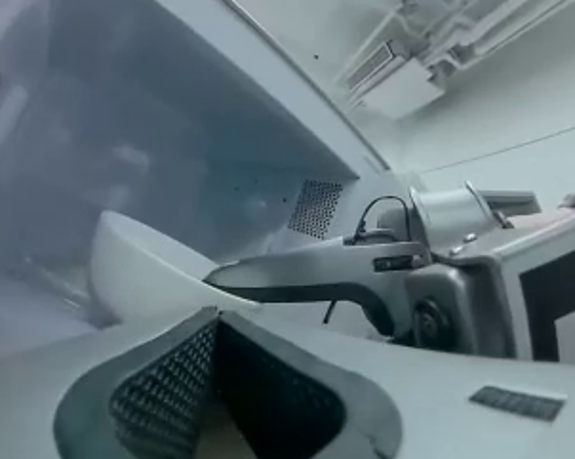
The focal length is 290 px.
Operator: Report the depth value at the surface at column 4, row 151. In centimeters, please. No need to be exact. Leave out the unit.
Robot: 22
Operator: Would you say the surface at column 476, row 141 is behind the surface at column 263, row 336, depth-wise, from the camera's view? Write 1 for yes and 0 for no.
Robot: 1
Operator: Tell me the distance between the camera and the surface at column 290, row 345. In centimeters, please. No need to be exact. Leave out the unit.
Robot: 9
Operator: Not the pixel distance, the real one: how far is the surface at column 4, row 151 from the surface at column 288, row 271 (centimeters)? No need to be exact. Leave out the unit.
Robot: 35
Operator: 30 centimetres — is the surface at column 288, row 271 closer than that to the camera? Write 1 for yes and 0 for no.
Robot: 1
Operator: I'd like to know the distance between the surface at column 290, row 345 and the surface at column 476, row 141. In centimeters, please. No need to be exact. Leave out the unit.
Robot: 284
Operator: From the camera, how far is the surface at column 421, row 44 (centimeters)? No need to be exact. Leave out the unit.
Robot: 235
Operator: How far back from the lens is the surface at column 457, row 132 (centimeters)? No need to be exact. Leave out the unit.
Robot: 251
